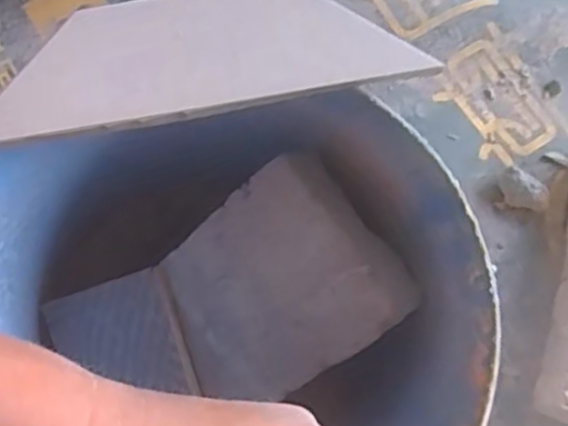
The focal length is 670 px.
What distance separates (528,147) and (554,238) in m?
0.077

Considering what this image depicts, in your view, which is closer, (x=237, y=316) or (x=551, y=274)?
(x=237, y=316)

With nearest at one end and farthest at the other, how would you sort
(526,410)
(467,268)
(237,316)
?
1. (467,268)
2. (237,316)
3. (526,410)

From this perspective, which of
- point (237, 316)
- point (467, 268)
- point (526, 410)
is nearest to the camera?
point (467, 268)

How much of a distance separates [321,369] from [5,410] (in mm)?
175

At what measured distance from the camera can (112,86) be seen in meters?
0.286

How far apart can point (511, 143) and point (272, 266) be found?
0.311m

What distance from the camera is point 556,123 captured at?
59.1 cm

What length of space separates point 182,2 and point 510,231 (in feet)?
1.178

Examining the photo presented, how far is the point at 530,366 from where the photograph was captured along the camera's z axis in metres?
0.536

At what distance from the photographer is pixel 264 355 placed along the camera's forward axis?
35.9 centimetres

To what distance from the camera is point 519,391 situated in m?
0.529

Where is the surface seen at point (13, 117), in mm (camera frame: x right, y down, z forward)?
(-117, -41, 273)

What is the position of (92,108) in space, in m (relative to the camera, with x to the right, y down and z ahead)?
(-0.084, -0.046, 0.281)

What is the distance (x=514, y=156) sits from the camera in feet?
1.905

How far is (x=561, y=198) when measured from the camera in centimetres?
56.9

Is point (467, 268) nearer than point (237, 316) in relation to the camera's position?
Yes

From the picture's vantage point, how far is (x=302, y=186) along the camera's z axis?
33.9 cm

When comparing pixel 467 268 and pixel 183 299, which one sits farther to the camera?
pixel 183 299

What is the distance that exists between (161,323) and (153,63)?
0.518 feet

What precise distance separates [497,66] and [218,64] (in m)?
0.371

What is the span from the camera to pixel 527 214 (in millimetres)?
570

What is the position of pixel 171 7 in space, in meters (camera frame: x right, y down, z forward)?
(-0.052, -0.095, 0.299)
